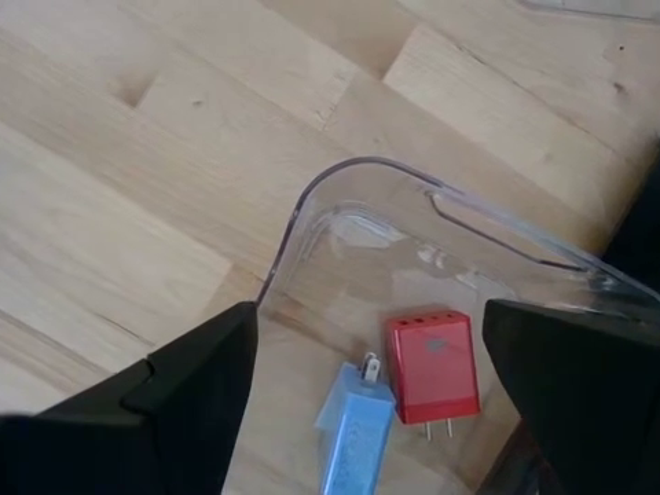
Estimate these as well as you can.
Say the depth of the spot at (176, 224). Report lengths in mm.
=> 269 millimetres
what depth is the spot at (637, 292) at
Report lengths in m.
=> 0.265 metres
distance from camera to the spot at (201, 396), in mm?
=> 74 millimetres
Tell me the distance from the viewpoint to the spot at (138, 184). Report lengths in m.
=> 0.267 metres
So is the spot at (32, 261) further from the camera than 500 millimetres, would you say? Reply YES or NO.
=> NO
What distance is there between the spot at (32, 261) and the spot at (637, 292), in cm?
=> 36.2 centimetres
